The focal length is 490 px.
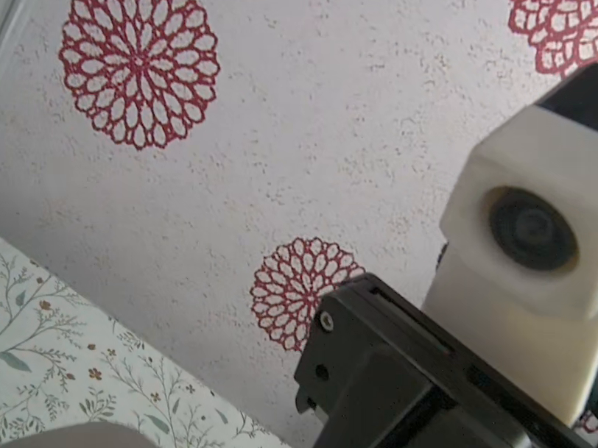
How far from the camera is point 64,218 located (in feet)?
2.251

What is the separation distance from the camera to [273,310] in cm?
71.5

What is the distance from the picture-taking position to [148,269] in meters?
0.704

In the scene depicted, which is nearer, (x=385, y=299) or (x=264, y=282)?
(x=385, y=299)

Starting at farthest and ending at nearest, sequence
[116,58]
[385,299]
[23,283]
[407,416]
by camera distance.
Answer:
[116,58] → [23,283] → [385,299] → [407,416]

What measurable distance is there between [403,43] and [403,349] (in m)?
0.524

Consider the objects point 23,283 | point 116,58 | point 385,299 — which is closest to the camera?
point 385,299

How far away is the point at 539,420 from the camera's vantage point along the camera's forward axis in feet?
0.473

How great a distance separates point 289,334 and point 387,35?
400 millimetres

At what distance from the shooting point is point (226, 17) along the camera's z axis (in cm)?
60.7

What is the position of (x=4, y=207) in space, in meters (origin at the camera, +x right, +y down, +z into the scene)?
(-0.428, -0.022, 0.683)

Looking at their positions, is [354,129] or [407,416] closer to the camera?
[407,416]

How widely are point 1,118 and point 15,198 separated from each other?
10.5cm

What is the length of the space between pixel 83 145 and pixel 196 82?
17.8 cm

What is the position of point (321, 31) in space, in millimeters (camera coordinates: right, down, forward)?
(23, -218, 607)

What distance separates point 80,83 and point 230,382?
0.456m

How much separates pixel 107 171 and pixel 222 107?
0.182m

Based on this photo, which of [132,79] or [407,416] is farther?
[132,79]

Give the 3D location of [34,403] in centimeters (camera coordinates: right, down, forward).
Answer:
(-26.7, 16.9, 47.4)

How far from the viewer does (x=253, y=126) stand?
0.643 meters

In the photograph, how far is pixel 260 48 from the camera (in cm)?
61.6

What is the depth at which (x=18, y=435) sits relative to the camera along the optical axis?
0.437 meters

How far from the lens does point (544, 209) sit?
107mm
